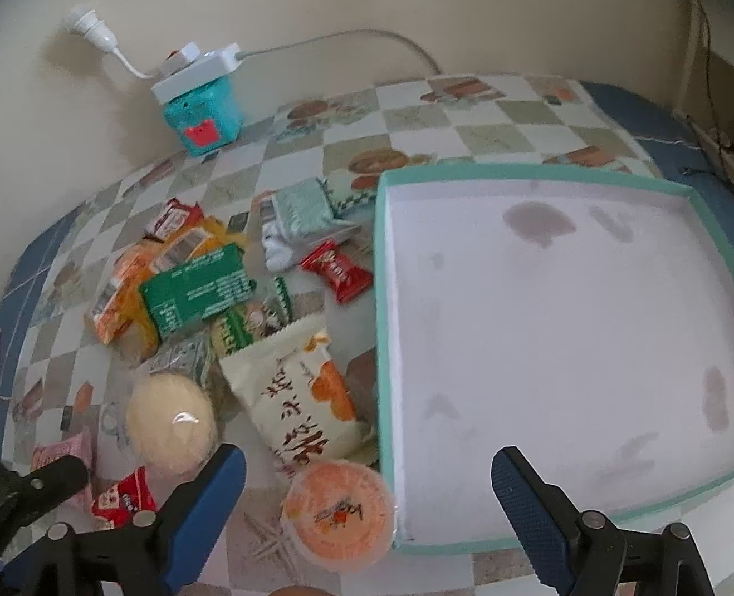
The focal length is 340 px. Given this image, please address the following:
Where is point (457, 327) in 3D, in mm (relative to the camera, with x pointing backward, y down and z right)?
(-190, 16, 51)

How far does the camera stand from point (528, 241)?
0.708 ft

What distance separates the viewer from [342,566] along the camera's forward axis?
0.103m

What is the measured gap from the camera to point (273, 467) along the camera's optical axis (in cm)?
16.6

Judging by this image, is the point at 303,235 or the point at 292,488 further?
the point at 303,235

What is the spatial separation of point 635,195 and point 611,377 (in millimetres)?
173

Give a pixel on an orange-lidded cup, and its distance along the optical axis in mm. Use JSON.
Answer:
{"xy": [339, 510], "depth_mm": 116}

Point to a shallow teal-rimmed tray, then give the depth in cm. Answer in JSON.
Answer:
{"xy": [380, 316], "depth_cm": 16.9}

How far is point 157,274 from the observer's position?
196 mm

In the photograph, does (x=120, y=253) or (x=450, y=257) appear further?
(x=120, y=253)

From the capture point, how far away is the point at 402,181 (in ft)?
0.779

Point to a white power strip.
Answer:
(199, 72)

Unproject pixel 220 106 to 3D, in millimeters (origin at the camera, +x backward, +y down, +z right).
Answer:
(-343, -240, -173)

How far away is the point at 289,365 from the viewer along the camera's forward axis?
0.554ft

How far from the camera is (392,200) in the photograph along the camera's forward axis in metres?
0.248

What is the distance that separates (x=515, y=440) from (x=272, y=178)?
297mm

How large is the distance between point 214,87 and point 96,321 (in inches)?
11.59

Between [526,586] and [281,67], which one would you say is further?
[281,67]

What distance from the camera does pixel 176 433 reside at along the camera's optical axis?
15.0cm

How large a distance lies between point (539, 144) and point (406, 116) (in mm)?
143
